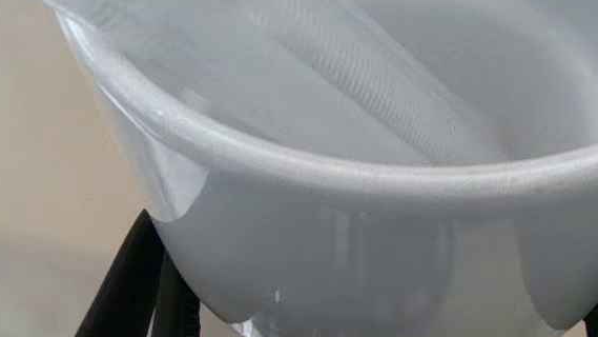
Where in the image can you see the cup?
[371,264]

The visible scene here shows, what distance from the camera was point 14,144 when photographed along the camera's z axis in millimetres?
449

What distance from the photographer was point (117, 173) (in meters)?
0.421

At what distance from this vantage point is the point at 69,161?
434mm

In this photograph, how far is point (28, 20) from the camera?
54.3cm
